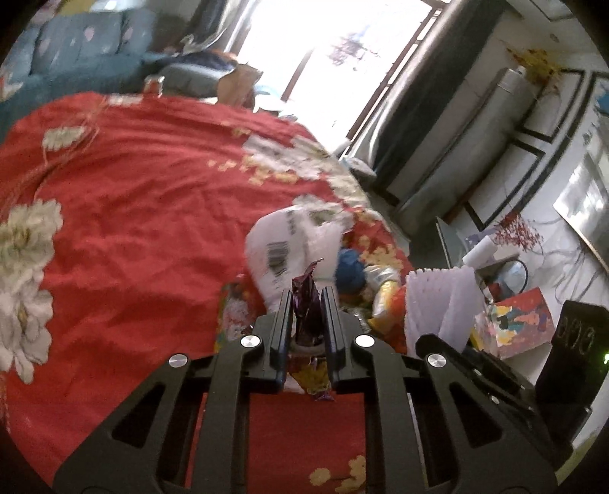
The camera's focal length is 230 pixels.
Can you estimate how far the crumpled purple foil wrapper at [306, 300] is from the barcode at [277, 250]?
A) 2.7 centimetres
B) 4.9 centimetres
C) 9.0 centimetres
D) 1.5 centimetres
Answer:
C
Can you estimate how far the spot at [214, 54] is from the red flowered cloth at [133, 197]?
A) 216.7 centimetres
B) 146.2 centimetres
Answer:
A
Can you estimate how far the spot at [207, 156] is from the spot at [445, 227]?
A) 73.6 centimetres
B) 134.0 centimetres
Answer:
B
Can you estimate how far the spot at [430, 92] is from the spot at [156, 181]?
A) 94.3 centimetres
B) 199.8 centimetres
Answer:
B
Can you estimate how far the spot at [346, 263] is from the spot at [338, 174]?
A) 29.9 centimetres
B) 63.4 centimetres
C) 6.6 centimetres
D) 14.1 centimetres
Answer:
A
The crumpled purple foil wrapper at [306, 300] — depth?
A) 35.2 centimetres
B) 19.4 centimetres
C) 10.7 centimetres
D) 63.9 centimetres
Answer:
C
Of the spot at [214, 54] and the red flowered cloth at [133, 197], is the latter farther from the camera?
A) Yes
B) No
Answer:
B
